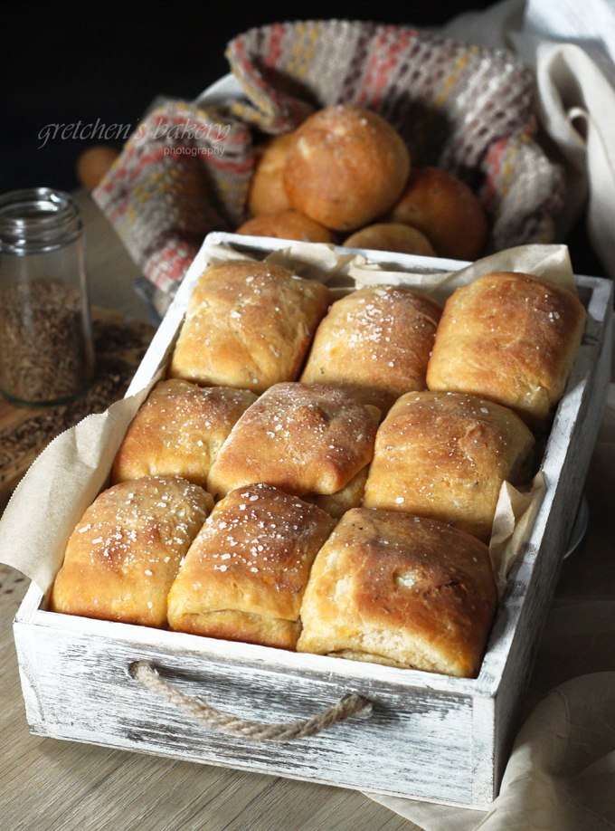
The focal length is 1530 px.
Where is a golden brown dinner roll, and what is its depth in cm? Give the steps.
Location: (400, 595)
Endpoints: (309, 582), (496, 606)
Span in pixels = √((496 − 309)² + (606 − 582)²) = 189 px
True span ≈ 7.4 cm
Depth = focal length × true span ÷ span in pixels = 1530 × 7.4 ÷ 189 = 59.9 cm
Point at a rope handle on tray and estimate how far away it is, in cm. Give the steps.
Location: (242, 724)
Endpoints: (130, 673), (367, 717)
Span in pixels = √((367 − 130)² + (717 − 673)²) = 241 px
True span ≈ 9.3 cm
Depth = focal length × true span ÷ span in pixels = 1530 × 9.3 ÷ 241 = 59.0 cm
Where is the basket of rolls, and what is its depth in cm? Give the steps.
Location: (332, 118)
Endpoints: (100, 183), (534, 132)
Span in pixels = √((534 − 100)² + (183 − 132)²) = 437 px
True span ≈ 29.3 cm
Depth = focal length × true span ÷ span in pixels = 1530 × 29.3 ÷ 437 = 102.6 cm
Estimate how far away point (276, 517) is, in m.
0.632
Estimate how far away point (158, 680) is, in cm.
60.1
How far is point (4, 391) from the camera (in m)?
0.913
